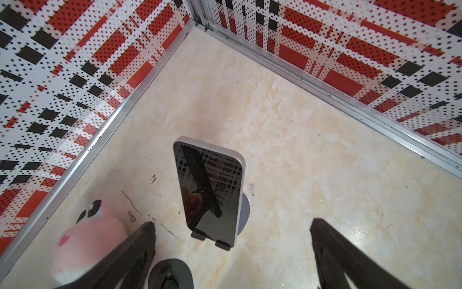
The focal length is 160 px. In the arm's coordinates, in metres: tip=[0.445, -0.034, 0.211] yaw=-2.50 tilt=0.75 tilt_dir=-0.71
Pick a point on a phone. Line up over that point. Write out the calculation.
Phone: pixel (210, 167)
Spot straight below the gripper: (254, 202)
Offset right in the image ≈ -0.027 m
Offset up in the image ≈ 0.041 m
Image right, in the arm's axes = (cos(yaw), sin(yaw)) = (cos(-2.50), sin(-2.50)) = (-0.801, -0.598)
Image up, in the arm's axes = (-sin(yaw), cos(yaw)) = (0.598, -0.801)
Move = offset right × image right + offset up × image up = -0.027 × (-0.801, -0.598) + 0.041 × (0.598, -0.801) = (0.046, -0.017) m
Goal = tip + move = (0.445, -0.034) + (0.046, -0.017) = (0.491, -0.051) m
Distance to move = √(0.046² + (-0.017)²) = 0.049 m
Lined up before the move (within 0.02 m)? 0.049 ≥ 0.02, so no
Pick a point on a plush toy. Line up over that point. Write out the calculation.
Plush toy: pixel (93, 237)
Spot straight below the gripper: (254, 202)
Offset right in the image ≈ -0.228 m
Offset up in the image ≈ -0.039 m
Image right, in the arm's axes = (cos(yaw), sin(yaw)) = (cos(-2.50), sin(-2.50)) = (-0.801, -0.598)
Image up, in the arm's axes = (-sin(yaw), cos(yaw)) = (0.598, -0.801)
Move = offset right × image right + offset up × image up = -0.228 × (-0.801, -0.598) + (-0.039) × (0.598, -0.801) = (0.159, 0.168) m
Goal = tip + move = (0.445, -0.034) + (0.159, 0.168) = (0.604, 0.134) m
Distance to move = √(0.159² + 0.168²) = 0.231 m
Lined up before the move (within 0.02 m)? 0.231 ≥ 0.02, so no
